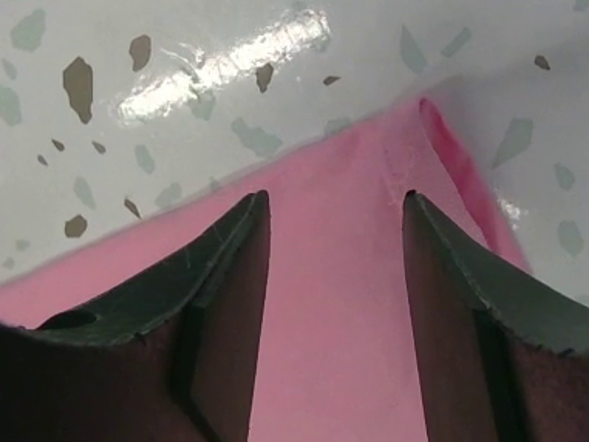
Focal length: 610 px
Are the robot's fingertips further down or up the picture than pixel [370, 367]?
Up
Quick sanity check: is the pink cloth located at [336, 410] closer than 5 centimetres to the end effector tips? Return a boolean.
False
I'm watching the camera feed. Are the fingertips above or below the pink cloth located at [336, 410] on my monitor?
Above
